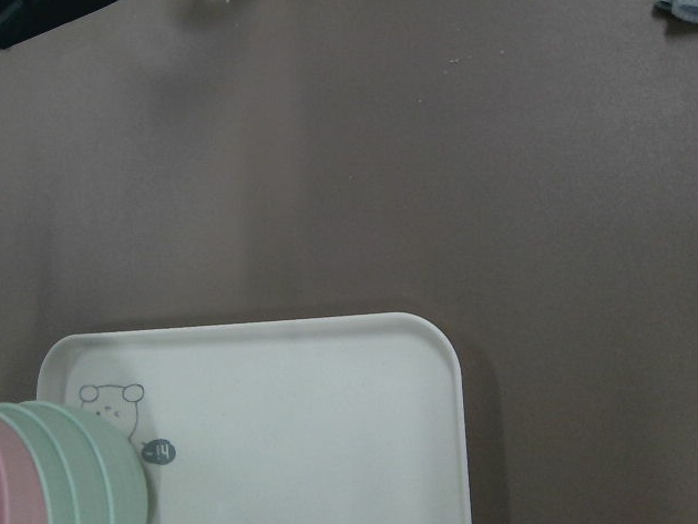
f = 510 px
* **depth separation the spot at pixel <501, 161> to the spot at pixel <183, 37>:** 11 centimetres
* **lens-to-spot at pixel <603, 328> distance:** 25 centimetres
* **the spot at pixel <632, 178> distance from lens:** 26 centimetres
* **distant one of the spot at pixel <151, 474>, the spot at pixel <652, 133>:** the spot at pixel <151, 474>
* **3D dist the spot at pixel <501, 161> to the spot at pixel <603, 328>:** 10 centimetres
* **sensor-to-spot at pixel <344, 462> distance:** 29 centimetres
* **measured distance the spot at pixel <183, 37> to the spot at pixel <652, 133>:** 33 centimetres
